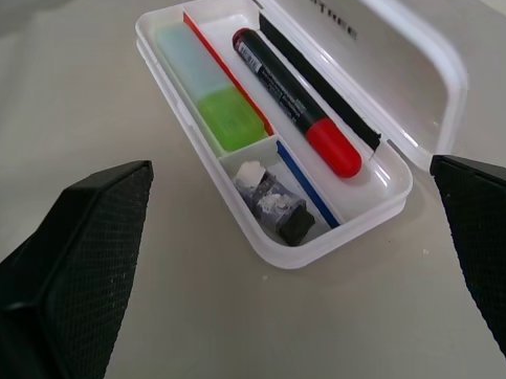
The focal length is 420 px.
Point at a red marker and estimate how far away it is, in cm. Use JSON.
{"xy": [306, 114], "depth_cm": 23.9}
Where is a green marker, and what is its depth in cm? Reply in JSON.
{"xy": [235, 124], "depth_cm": 23.0}
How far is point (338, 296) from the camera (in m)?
0.188
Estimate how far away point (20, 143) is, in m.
0.241
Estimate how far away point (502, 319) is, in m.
0.073
